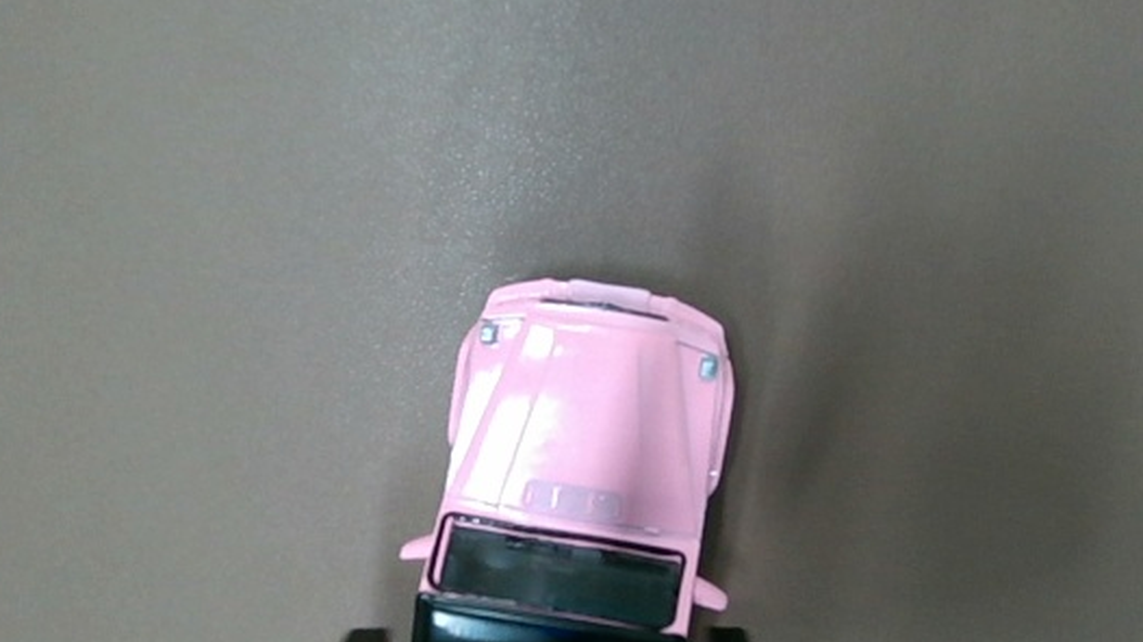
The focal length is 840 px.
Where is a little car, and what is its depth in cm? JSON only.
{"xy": [560, 588], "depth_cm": 13.7}
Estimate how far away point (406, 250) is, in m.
0.17
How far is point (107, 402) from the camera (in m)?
0.18
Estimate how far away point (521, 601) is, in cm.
13.5
